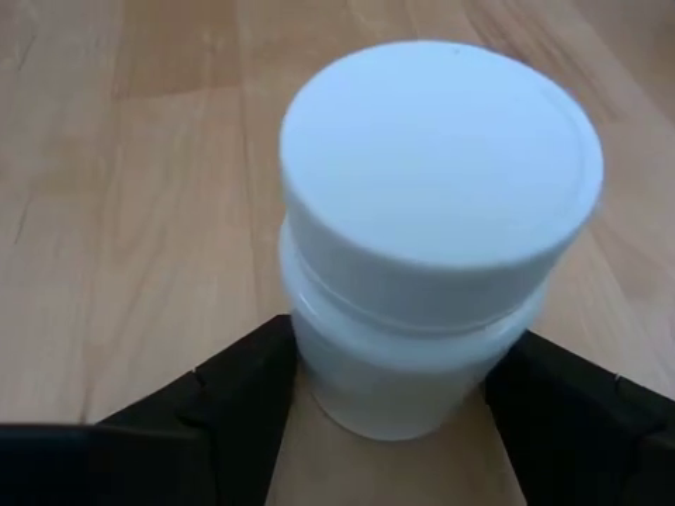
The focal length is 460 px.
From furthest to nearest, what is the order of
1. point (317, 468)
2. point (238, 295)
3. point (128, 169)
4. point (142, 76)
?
point (142, 76) → point (128, 169) → point (238, 295) → point (317, 468)

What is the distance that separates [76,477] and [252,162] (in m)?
0.123

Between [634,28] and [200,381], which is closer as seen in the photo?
[200,381]

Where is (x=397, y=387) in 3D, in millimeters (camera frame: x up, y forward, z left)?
(-22, 73, -10)

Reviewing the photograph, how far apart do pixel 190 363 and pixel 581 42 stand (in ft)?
0.631

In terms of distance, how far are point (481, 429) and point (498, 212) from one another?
0.229 feet

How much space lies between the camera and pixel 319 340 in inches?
2.83

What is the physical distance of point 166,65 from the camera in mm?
178

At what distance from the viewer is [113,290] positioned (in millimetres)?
123

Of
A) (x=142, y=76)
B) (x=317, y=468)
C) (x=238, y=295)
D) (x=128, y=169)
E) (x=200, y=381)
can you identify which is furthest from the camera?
(x=142, y=76)

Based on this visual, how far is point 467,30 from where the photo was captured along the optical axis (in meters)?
0.192

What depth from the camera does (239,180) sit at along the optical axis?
0.475ft

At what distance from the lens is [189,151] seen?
152 mm

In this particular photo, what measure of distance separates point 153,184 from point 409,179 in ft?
0.366

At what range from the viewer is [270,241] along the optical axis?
13.2 cm

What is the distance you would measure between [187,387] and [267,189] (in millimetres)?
84

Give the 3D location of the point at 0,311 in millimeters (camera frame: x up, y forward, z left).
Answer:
(-16, 119, 90)

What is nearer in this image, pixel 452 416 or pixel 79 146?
pixel 452 416

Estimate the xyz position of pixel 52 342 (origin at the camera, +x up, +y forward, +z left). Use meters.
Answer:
(-0.023, 0.114, 0.073)

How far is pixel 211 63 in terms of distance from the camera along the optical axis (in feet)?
0.586

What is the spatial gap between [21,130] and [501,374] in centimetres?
17.3

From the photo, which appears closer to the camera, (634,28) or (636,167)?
(636,167)

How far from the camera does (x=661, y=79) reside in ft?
0.572
